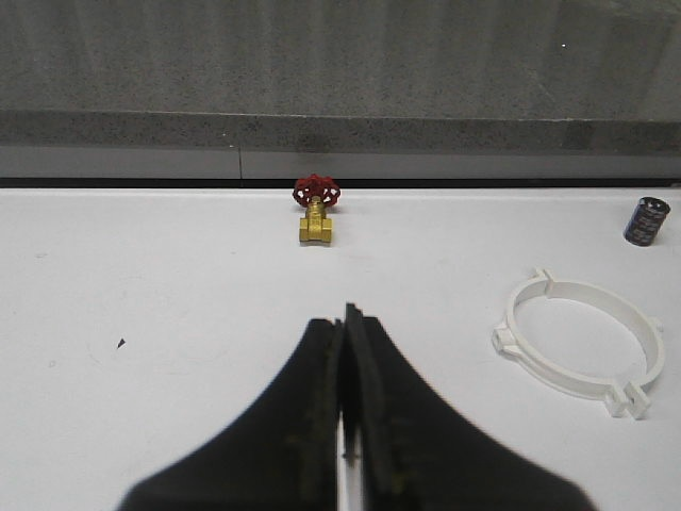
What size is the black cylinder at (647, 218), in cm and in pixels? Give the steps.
True size ≈ 5.2 cm
Opposite edges: (635, 244), (657, 199)
Size in pixels = √((657 - 635)² + (244 - 199)²) = 50 px
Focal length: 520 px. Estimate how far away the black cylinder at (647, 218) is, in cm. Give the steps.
Depth = focal length × true size / size in pixels = 520 × 5.2 / 50 = 54.1 cm
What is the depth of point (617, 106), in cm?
61.2
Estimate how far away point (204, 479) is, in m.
0.06
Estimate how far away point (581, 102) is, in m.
0.62
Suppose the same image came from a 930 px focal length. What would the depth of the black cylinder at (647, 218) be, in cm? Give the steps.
Depth = focal length × true size / size in pixels = 930 × 5.2 / 50 = 96.7 cm
